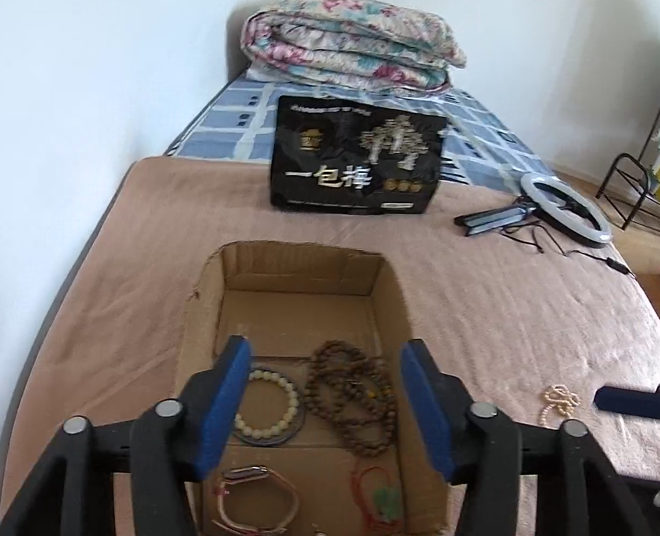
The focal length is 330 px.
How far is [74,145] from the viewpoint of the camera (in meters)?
0.285

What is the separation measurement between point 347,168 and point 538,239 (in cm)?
35.5

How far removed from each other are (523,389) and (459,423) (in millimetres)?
290

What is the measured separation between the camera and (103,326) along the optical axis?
26.8 cm

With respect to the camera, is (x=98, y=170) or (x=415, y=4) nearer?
(x=98, y=170)

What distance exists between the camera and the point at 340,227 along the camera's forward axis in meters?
0.430

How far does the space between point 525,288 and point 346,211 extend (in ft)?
0.889

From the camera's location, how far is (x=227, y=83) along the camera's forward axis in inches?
35.79

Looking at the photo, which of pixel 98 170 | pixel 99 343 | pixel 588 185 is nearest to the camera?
pixel 99 343

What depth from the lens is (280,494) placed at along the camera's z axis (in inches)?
7.63

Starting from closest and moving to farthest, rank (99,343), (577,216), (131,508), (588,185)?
(131,508) < (99,343) < (577,216) < (588,185)

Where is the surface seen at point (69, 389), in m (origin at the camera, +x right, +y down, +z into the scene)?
(-0.232, 0.111, 0.215)

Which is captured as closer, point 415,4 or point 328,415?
point 328,415

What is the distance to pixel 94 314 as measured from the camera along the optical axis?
10.79 inches

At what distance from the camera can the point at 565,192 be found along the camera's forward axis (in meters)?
0.645

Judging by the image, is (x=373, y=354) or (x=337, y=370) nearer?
(x=337, y=370)

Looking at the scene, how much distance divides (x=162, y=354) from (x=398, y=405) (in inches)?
8.21

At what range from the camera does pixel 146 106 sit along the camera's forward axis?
17.70 inches

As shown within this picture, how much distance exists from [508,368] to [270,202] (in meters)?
0.355

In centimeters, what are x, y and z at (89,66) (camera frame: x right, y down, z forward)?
(-29.1, -24.3, 26.8)

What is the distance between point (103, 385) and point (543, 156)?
2172mm

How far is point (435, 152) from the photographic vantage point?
0.420m

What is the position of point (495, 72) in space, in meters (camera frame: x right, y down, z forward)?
(0.828, -0.960, 1.293)
